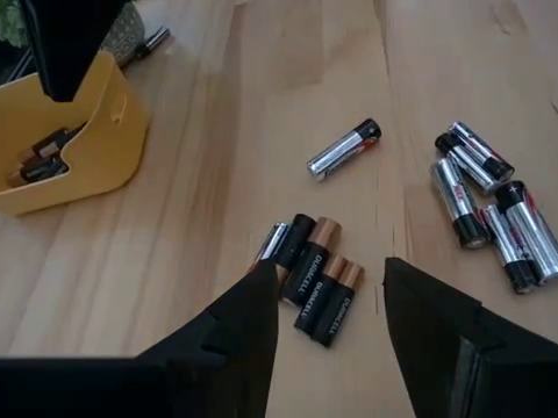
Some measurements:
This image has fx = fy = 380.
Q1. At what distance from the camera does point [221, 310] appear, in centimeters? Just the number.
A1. 7.4

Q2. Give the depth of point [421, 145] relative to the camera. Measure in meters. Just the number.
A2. 0.222

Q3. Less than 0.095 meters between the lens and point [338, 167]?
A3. no

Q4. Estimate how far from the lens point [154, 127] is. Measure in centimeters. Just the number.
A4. 32.3

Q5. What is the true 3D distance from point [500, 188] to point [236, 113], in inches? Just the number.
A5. 7.6

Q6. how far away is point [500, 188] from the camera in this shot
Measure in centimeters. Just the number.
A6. 18.0

